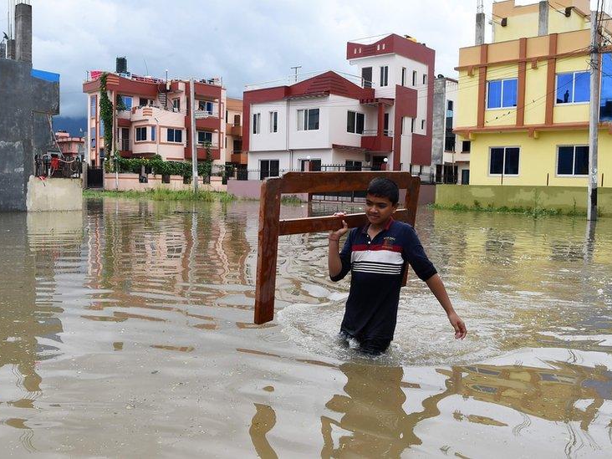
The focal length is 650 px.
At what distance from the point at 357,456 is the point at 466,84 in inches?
1225

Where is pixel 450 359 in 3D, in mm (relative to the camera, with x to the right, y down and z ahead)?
(1111, 1007, 5065)

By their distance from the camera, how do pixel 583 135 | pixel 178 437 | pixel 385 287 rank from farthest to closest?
pixel 583 135, pixel 385 287, pixel 178 437

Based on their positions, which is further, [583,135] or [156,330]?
[583,135]

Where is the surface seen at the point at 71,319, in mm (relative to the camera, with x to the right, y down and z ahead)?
(-2126, 819, 5790)

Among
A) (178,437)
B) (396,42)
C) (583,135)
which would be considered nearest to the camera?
(178,437)

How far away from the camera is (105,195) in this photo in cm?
3928

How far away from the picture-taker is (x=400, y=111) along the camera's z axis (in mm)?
44221

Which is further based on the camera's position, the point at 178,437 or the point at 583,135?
the point at 583,135

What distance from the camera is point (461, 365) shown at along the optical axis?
4.90m

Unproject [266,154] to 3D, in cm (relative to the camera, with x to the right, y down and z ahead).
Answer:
(-284, -536, 4611)

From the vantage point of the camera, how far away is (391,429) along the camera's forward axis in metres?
3.62

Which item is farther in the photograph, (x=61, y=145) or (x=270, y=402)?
(x=61, y=145)

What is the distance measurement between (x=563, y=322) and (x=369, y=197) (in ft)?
10.1

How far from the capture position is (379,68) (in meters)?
45.1

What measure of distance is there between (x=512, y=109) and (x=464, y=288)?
24.5 meters

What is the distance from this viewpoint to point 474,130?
104 feet

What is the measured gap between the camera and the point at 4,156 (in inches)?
749

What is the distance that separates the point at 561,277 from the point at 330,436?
7.01 meters

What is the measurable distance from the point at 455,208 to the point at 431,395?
1078 inches

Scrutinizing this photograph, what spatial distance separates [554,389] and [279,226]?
2234mm

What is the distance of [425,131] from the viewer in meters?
47.3

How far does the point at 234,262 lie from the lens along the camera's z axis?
394 inches
